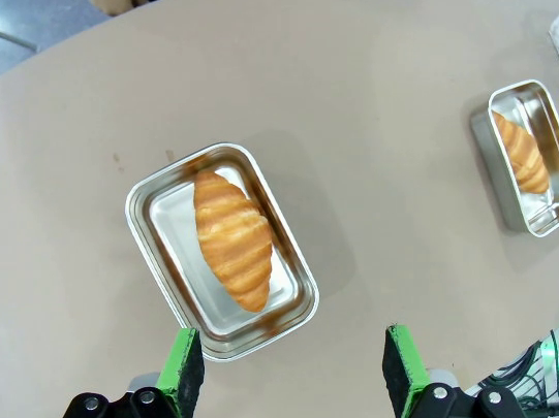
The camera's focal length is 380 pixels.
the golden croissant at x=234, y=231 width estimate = 6.8cm.
